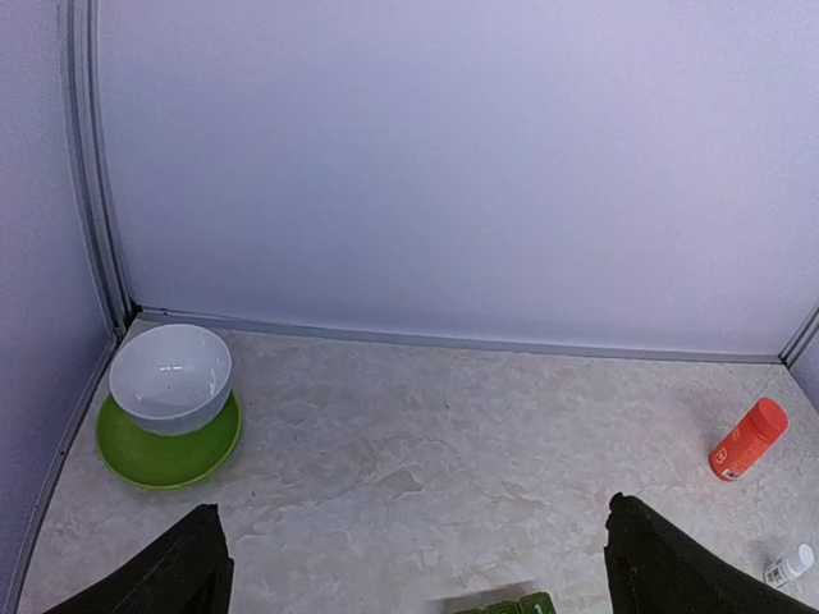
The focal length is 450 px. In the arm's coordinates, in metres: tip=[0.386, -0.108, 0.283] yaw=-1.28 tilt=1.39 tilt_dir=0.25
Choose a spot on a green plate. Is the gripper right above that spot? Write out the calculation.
Green plate: pixel (168, 450)
Spot straight below the gripper: below the picture
Gap right in the picture ~ -0.181 m
Gap up in the picture ~ 0.174 m
Picture right, in the arm's axes = (cos(yaw), sin(yaw)) = (cos(-1.28), sin(-1.28)) = (0.287, -0.958)
Picture up, in the arm's axes = (-sin(yaw), cos(yaw)) = (0.958, 0.287)
Move = gap right * picture right + gap up * picture up = -0.181 * (0.287, -0.958) + 0.174 * (0.958, 0.287) = (0.115, 0.223) m
Goal = tip + move = (0.386, -0.108) + (0.115, 0.223) = (0.501, 0.115) m
Distance to move = sqrt(0.115**2 + 0.223**2) = 0.251 m
Lined up (within 0.02 m)? 0.251 >= 0.02, so no
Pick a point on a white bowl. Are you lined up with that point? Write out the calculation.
White bowl: pixel (170, 374)
Spot straight below the gripper: below the picture
Gap right in the picture ~ -0.198 m
Gap up in the picture ~ 0.245 m
Picture right, in the arm's axes = (cos(yaw), sin(yaw)) = (cos(-1.28), sin(-1.28)) = (0.287, -0.958)
Picture up, in the arm's axes = (-sin(yaw), cos(yaw)) = (0.958, 0.287)
Move = gap right * picture right + gap up * picture up = -0.198 * (0.287, -0.958) + 0.245 * (0.958, 0.287) = (0.178, 0.260) m
Goal = tip + move = (0.386, -0.108) + (0.178, 0.260) = (0.564, 0.152) m
Distance to move = sqrt(0.178**2 + 0.260**2) = 0.315 m
Lined up (within 0.02 m)? 0.315 >= 0.02, so no
